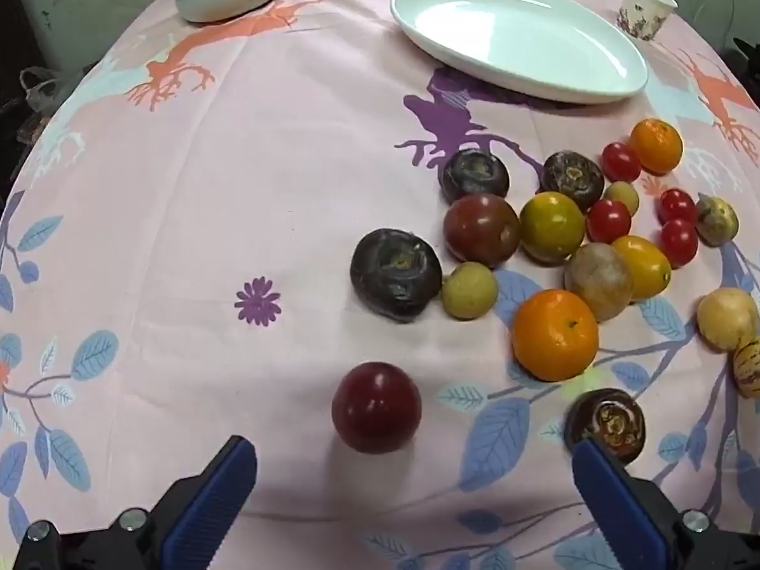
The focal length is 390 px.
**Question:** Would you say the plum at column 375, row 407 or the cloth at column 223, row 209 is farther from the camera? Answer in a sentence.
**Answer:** For the plum at column 375, row 407 versus the cloth at column 223, row 209, the deeper object is the cloth.

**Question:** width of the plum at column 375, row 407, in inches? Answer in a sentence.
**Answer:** The width across the plum at column 375, row 407 works out to 1.5in.

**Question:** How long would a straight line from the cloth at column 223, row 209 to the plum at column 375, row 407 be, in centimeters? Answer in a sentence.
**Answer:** The distance from the cloth at column 223, row 209 to the plum at column 375, row 407 is 16.0cm.

